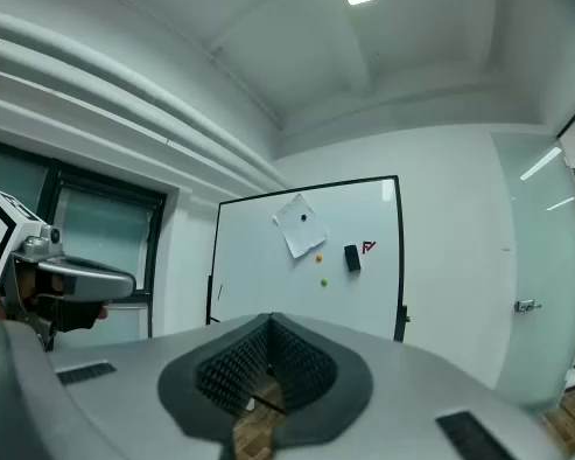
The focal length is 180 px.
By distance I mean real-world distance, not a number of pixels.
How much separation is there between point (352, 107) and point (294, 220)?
1.837 meters

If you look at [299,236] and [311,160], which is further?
[311,160]

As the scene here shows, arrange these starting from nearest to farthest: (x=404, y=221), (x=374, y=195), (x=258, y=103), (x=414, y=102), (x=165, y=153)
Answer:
(x=374, y=195) → (x=165, y=153) → (x=404, y=221) → (x=414, y=102) → (x=258, y=103)

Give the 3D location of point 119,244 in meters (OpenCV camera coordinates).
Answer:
(-1.300, 0.125, 1.024)

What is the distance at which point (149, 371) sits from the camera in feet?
0.127

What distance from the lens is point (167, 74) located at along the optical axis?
1.003 m

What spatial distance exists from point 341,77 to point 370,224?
2.116 metres

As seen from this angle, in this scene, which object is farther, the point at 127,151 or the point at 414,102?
the point at 414,102

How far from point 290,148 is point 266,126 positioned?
1.521ft

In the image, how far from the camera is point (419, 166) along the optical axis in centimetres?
131.0

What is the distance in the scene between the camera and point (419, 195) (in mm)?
1278

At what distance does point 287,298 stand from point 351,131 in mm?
1863

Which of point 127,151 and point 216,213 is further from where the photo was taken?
point 216,213

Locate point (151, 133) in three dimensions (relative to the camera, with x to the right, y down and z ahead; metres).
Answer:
(-0.930, -0.668, 0.910)

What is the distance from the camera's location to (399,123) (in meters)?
1.516

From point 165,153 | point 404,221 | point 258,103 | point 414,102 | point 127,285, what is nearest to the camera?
point 127,285

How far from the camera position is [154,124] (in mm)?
762

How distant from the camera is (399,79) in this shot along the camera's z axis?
155.1cm

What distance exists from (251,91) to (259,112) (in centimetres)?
29.1

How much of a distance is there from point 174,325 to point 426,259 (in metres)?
1.963

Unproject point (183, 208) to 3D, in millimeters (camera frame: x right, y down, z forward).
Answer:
(-806, -166, 1225)

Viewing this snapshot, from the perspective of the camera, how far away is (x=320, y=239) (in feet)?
2.836

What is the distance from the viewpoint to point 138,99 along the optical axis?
0.645 m
